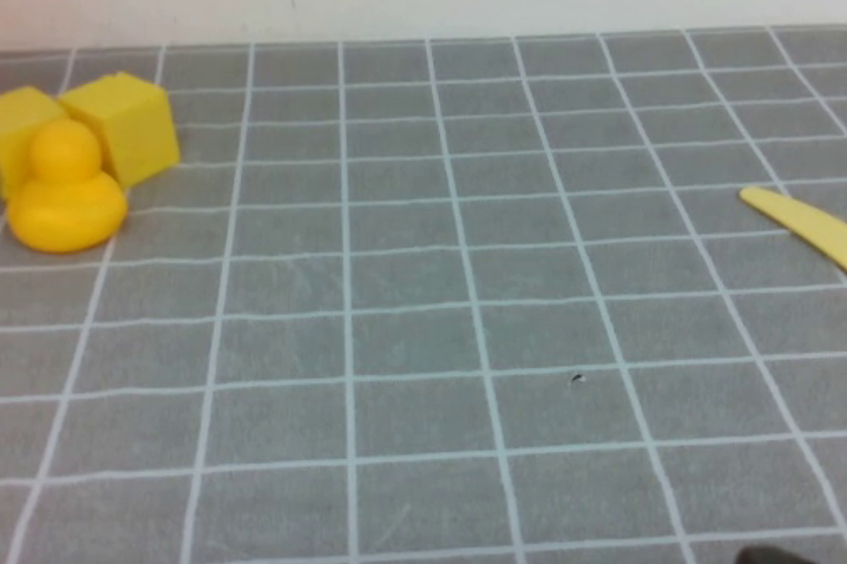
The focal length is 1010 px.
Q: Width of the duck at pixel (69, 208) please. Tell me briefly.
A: Around 1.7 inches, I'd say.
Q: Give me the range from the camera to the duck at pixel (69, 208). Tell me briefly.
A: Depth: 16.7 inches.
